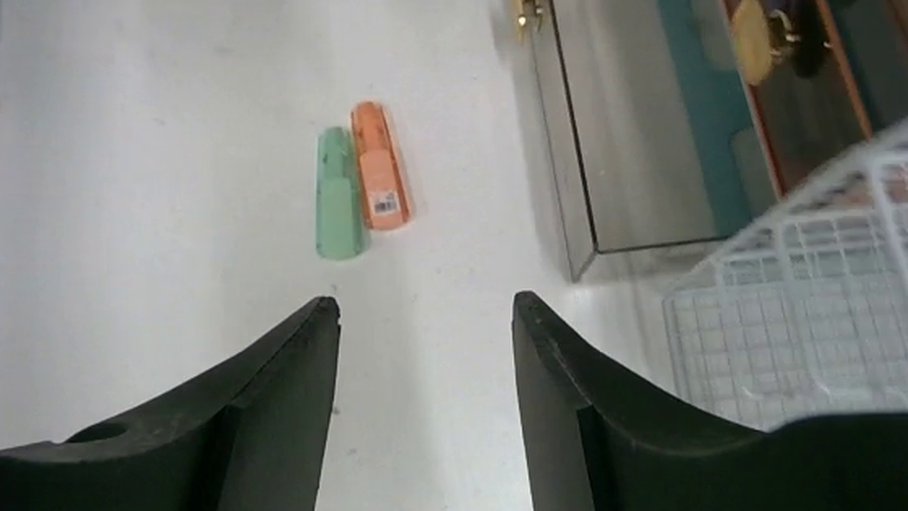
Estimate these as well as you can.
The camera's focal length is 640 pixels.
(1) Suppose the image is rotated so its right edge becomes the top edge. Would the orange highlighter at (x=385, y=198) be below or above the gold knob at (x=529, y=4)?
(A) above (B) below
Solution: B
(2) Rotating the picture 90 degrees counterclockwise, which would sit farther left, the gold knob at (x=529, y=4) or the green highlighter at (x=341, y=229)?
(A) the green highlighter (B) the gold knob
Solution: B
(3) To make the gold knob at (x=529, y=4)'s bounding box enclose the green highlighter at (x=341, y=229) as well, do you extend it on the left or right side?
(A) right (B) left
Solution: B
